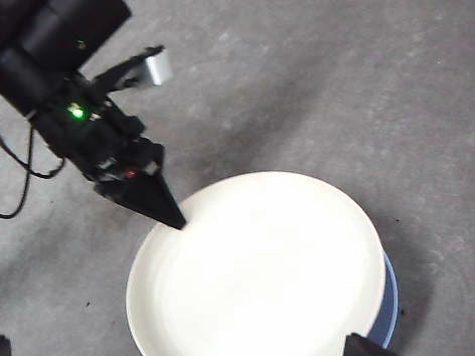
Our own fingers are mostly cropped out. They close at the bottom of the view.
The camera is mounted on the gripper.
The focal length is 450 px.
Prompt: Looking at the gripper, is the white plate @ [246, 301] off to its left or its right?
Response: Right.

Prompt: Range to the white plate?
Response: 37.5cm.

